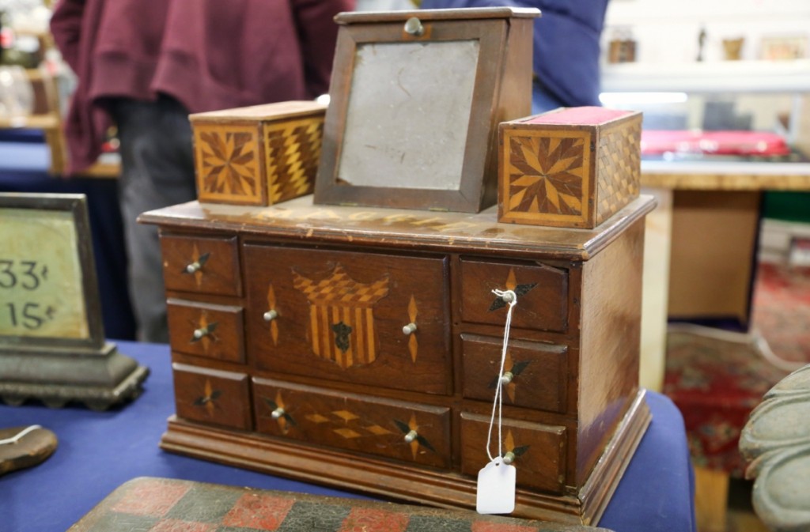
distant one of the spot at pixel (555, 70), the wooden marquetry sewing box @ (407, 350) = The spot at pixel (555, 70)
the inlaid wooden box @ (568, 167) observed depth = 89.3 cm
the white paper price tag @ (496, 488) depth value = 90.7 cm
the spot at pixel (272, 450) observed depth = 100.6 cm
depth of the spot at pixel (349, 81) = 101.1 cm
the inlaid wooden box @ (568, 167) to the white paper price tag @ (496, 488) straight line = 24.2 cm
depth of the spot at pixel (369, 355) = 95.0 cm
